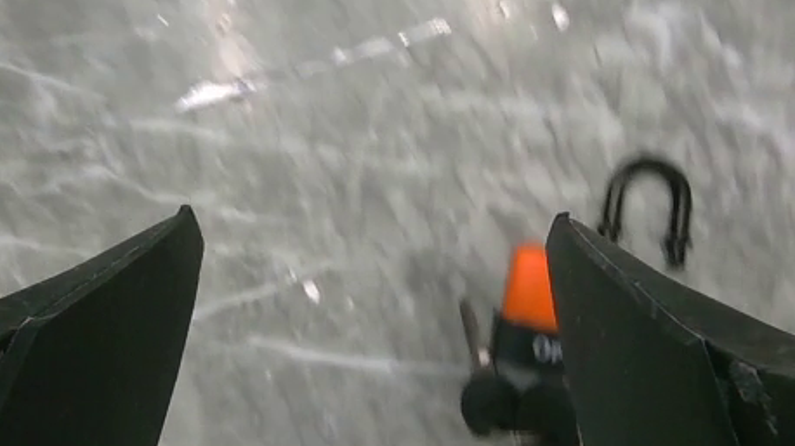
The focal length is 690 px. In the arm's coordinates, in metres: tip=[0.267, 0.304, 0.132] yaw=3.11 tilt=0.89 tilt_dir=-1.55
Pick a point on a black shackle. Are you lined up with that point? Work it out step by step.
Black shackle: pixel (677, 240)
Going straight down, the gripper lands at: (404, 200)
Offset right in the image ≈ 0.103 m
Offset up in the image ≈ -0.014 m
Image right, in the arm's axes = (cos(yaw), sin(yaw)) = (cos(3.11), sin(3.11)) = (-1.000, 0.032)
Image up, in the arm's axes = (-sin(yaw), cos(yaw)) = (-0.032, -1.000)
Move = offset right × image right + offset up × image up = 0.103 × (-1.000, 0.032) + (-0.014) × (-0.032, -1.000) = (-0.103, 0.017) m
Target = tip + move = (0.267, 0.304) + (-0.103, 0.017) = (0.164, 0.321) m
Distance to move = √((-0.103)² + 0.017²) = 0.104 m
Lined up (within 0.02 m)? 0.104 ≥ 0.02, so no
